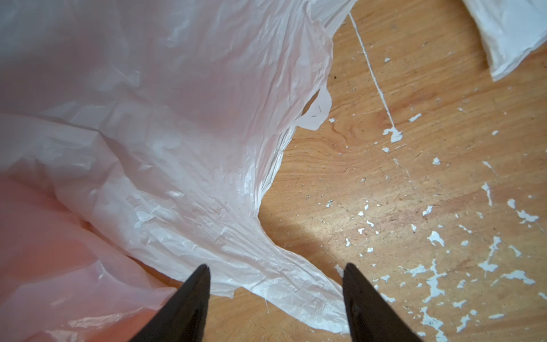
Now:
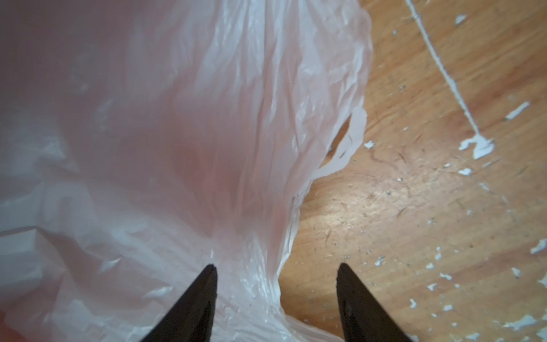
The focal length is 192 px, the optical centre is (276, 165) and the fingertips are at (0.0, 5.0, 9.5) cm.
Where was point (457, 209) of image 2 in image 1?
[380, 174]
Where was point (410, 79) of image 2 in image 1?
[359, 85]
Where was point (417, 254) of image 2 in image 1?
[353, 203]
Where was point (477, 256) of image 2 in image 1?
[390, 212]
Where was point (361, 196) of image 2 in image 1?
[323, 153]
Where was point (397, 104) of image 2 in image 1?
[350, 98]
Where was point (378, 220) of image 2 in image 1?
[331, 172]
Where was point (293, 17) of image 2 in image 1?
[299, 35]
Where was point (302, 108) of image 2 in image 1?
[295, 81]
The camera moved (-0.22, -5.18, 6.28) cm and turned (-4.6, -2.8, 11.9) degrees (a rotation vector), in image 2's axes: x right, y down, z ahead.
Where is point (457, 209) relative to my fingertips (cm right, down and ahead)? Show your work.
Same point in image 1: (380, 174)
Lens distortion: small
Corrected for the turn = (380, 174) rotated by (4.6, 2.8, -11.9) degrees = (391, 135)
Shift in y = 135 - 209 = -74 px
Pixels from centre = 135 - 165 = -30 px
Depth = (focal length * move down - pixels from centre * move ahead) / shift = (192 * (-5.18) - (-30) * 6.28) / (-74) = (-994.56 - (-188.4)) / (-74) = -806.16 / (-74) = 10.9 cm
Right of the camera ≈ 10.3 cm
Down from the camera ≈ 2.3 cm
From the fingertips = (right, down, depth) - fingertips = (10.3, 2.3, 10.9) - (0.0, 5.0, 9.5) = (10.3, -2.7, 1.4) cm
Would the fingertips close on that exact spot? no
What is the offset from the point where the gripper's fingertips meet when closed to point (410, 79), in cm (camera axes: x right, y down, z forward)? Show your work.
Same point in image 1: (359, 85)
Lens distortion: small
Corrected for the turn = (359, 85) rotated by (4.6, 2.8, -11.9) degrees = (353, 47)
Shift in x = 353 - 410 = -57 px
Pixels from centre = 353 - 276 = 77 px
Depth = (focal length * move right - pixels from centre * move ahead) / shift = (192 * (-0.22) - 77 * 6.28) / (-57) = (-42.24 - 483.56) / (-57) = -525.8 / (-57) = 9.2 cm
Right of the camera ≈ 6.4 cm
Down from the camera ≈ -3.9 cm
From the fingertips = (right, down, depth) - fingertips = (6.4, -3.9, 9.2) - (0.0, 5.0, 9.5) = (6.4, -8.9, -0.3) cm
Would the fingertips close on that exact spot? no
